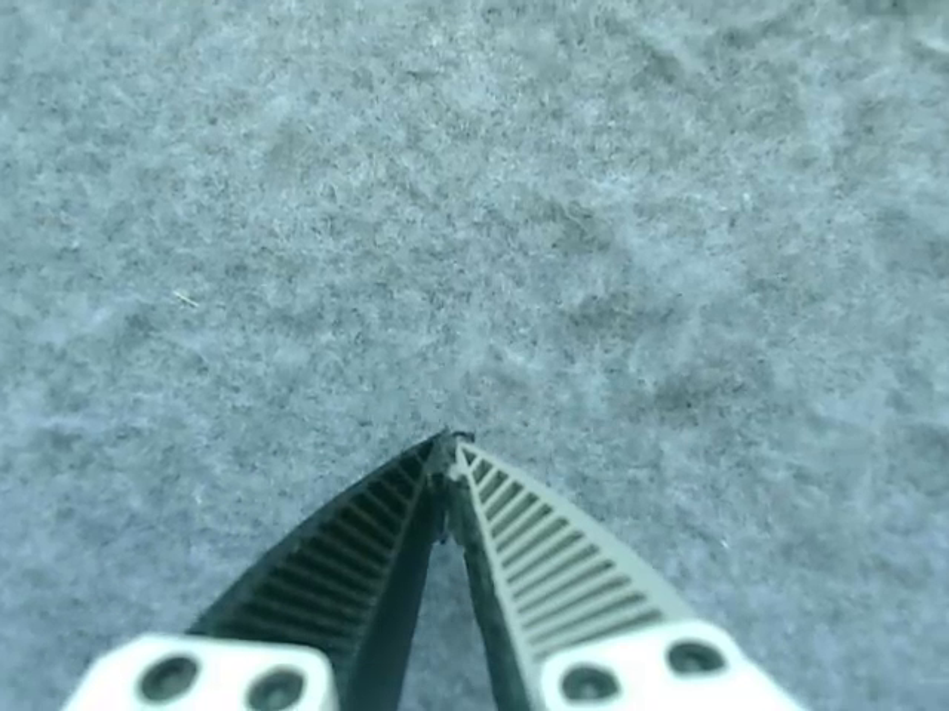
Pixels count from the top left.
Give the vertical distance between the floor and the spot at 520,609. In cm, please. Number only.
4.9

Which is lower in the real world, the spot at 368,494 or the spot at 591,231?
spot at 591,231

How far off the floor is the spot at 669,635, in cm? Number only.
6.0

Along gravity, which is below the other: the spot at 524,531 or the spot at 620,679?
spot at 524,531

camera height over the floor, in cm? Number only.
13.8

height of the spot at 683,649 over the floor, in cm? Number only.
6.1

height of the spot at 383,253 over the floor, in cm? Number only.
0.0

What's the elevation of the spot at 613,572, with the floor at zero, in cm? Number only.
4.6

